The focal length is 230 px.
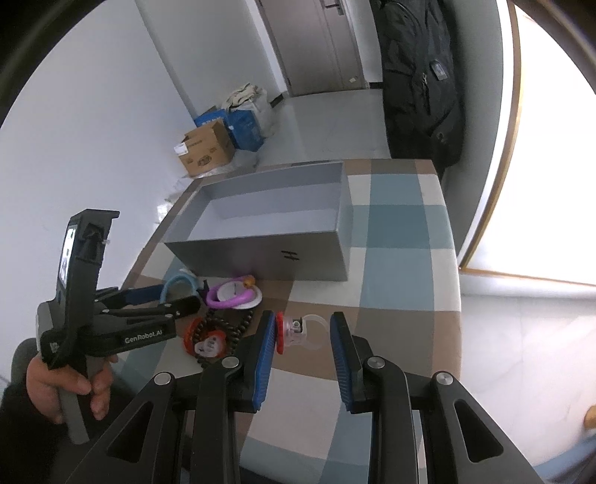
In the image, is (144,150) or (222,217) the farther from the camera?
(144,150)

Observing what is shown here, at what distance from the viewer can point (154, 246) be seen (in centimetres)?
32.1

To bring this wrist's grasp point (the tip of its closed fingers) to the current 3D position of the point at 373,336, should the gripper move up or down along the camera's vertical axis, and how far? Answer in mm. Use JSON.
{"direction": "down", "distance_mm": 24}

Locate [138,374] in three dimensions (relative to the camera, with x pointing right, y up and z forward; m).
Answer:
(-0.192, -0.134, 0.189)

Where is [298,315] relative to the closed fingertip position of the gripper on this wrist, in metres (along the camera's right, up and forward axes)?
(-0.006, -0.013, 0.064)

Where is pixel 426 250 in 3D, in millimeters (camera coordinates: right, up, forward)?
(115, 8, 194)

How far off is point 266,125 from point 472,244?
1.50 metres

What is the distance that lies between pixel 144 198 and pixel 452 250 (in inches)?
48.59

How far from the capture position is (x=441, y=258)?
18.4cm

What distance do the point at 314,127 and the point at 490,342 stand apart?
5.134 ft

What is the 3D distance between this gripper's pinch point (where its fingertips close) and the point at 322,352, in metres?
0.06

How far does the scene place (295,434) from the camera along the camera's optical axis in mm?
132

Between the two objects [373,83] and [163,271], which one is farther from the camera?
[373,83]

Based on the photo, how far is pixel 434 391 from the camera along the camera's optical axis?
6.0 centimetres

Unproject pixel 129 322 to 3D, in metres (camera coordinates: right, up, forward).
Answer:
(-0.135, -0.049, 0.134)

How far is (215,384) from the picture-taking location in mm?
65

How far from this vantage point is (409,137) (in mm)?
385

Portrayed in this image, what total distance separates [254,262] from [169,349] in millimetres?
137

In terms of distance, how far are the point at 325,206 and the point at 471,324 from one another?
1.839 feet

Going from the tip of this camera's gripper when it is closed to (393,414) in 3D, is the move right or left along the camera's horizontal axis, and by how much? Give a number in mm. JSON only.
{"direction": "right", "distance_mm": 25}

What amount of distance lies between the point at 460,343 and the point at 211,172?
1.24 meters

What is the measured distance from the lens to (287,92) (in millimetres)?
2068

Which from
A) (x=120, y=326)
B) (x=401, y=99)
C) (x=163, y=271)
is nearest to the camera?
(x=120, y=326)

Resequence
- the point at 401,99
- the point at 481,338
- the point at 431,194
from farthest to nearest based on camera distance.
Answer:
1. the point at 481,338
2. the point at 401,99
3. the point at 431,194

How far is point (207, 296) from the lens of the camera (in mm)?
197

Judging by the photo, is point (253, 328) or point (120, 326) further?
point (253, 328)

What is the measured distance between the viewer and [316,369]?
0.528ft
